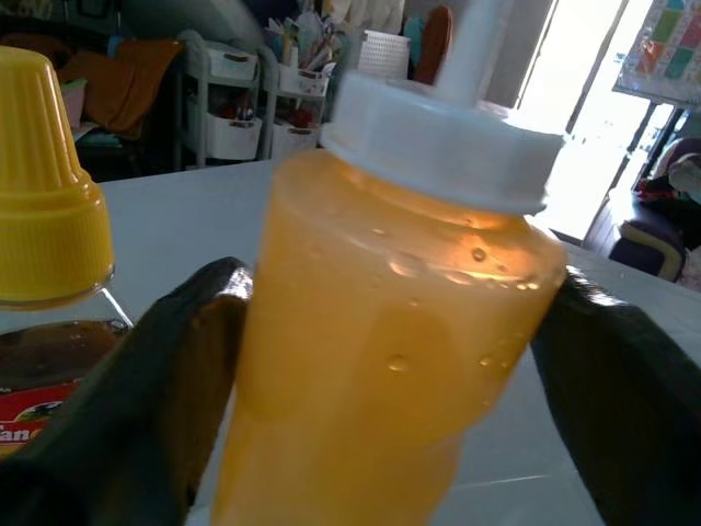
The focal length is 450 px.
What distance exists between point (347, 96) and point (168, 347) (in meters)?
0.044

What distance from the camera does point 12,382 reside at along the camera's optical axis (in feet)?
0.376

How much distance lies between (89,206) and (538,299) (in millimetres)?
99

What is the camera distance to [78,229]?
102 mm

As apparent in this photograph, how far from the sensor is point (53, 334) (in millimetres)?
111

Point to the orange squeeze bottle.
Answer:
[382, 330]

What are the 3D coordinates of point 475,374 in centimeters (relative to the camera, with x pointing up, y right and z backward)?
(-1.9, 2.1, -7.3)

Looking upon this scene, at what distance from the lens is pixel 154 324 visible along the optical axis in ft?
0.219

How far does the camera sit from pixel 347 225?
62mm

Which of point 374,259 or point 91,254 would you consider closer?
point 374,259

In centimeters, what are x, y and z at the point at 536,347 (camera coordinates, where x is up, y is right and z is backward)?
(-1.7, 3.6, -8.7)

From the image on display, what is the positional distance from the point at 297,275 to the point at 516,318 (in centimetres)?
3.4

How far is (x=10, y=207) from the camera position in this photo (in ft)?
0.307

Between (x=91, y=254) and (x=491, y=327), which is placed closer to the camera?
(x=491, y=327)

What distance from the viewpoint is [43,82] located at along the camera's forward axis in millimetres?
91

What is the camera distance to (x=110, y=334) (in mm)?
122

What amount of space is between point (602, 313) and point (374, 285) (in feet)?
0.125

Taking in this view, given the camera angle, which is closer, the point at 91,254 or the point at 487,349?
the point at 487,349
